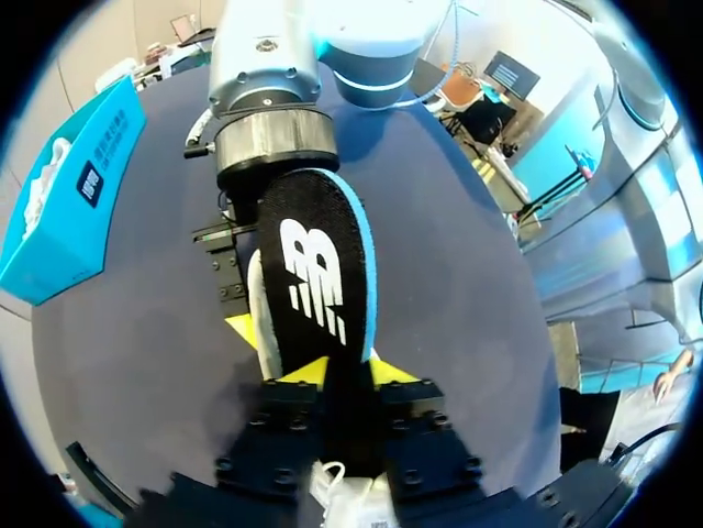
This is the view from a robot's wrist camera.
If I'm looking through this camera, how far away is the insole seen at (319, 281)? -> 10.7 centimetres, roughly.
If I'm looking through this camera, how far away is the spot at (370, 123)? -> 35.8 centimetres, roughly.
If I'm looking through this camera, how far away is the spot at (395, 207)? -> 29.6 centimetres, roughly.
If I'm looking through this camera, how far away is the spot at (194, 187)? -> 24.9 centimetres, roughly.
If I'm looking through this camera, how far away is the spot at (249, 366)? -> 19.7 centimetres, roughly.
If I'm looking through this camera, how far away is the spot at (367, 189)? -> 29.7 centimetres, roughly.
